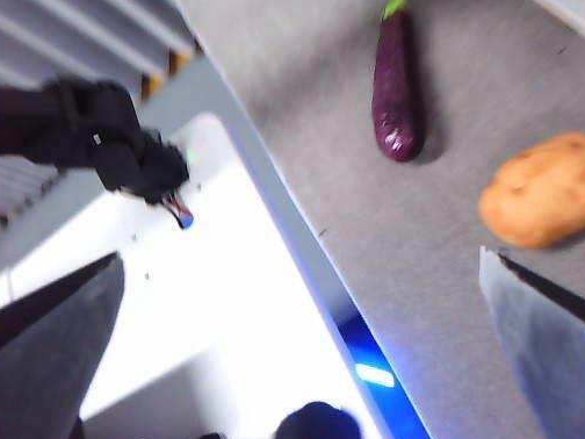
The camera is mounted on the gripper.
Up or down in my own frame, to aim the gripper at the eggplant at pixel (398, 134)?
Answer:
down
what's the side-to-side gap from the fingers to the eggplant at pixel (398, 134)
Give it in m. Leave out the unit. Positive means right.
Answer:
0.071
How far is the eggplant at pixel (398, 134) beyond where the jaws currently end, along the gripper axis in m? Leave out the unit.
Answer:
0.286
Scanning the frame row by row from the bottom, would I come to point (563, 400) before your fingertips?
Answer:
yes
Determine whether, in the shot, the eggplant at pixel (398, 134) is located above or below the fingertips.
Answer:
above
